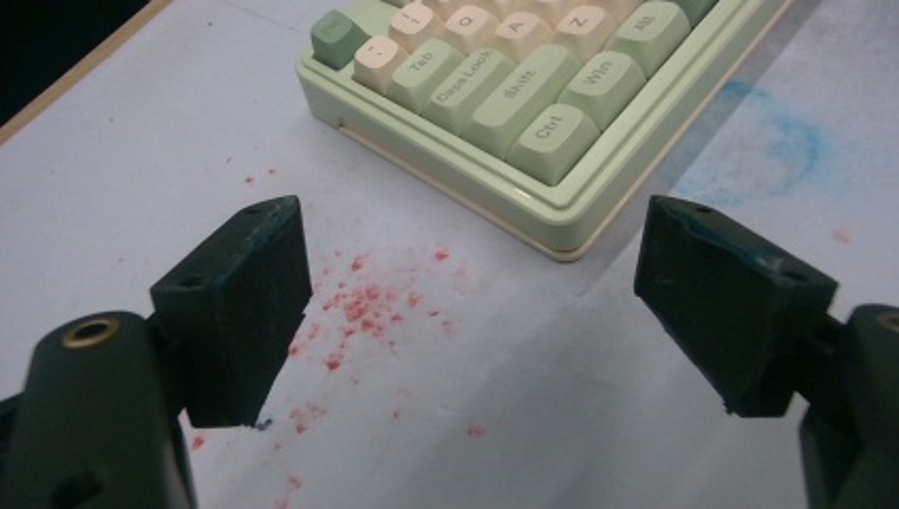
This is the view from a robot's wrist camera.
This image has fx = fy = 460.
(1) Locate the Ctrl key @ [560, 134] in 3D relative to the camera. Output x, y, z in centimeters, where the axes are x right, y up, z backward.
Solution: [3.1, 3.4, -12.8]
